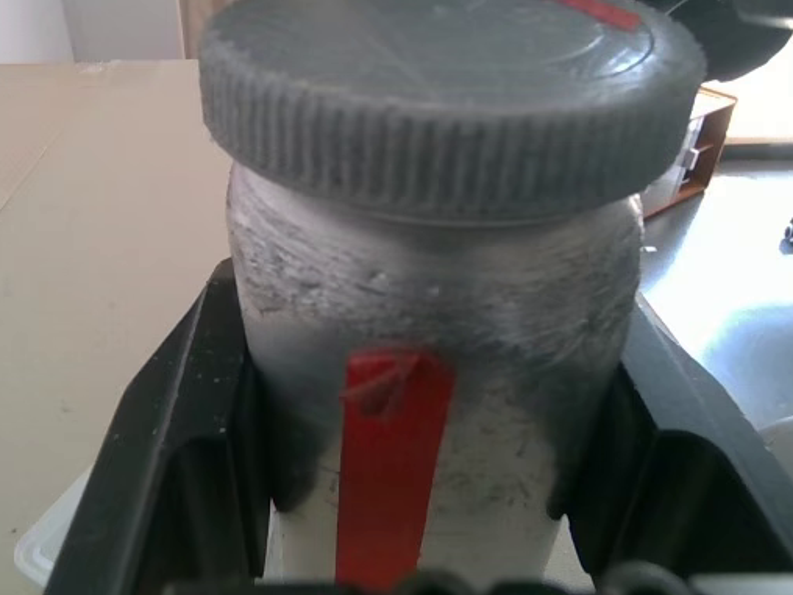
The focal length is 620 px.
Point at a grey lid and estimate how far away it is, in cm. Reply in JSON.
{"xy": [341, 116], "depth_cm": 5.2}
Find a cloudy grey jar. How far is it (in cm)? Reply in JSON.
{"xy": [444, 139], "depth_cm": 5.2}
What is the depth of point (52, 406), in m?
0.268
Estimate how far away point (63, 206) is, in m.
0.416
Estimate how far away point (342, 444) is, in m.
0.061
